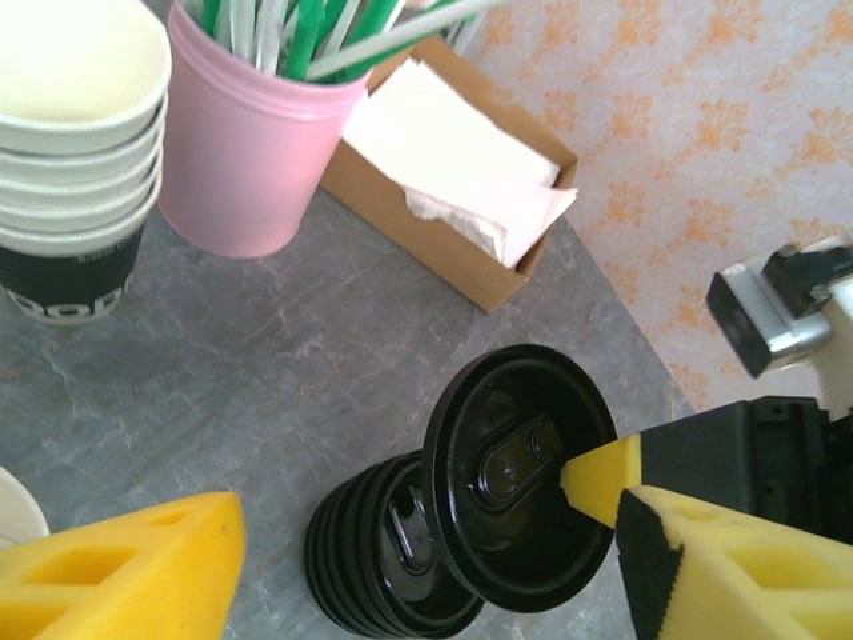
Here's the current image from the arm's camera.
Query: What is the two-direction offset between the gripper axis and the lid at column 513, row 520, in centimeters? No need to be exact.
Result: To center the lid at column 513, row 520 on the tool axis, the gripper moves 3 cm right and 8 cm down.
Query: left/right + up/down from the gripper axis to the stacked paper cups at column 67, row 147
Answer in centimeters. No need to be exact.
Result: Move the gripper 12 cm left and 5 cm up.
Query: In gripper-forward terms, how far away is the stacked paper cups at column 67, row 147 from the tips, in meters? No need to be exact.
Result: 0.12 m or so.
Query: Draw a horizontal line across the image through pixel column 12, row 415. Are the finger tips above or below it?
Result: The finger tips appear below pixel column 12, row 415 in the image.
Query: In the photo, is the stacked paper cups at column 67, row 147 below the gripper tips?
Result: No.
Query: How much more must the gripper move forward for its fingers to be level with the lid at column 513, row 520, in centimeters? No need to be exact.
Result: 7 cm from the fingertips.
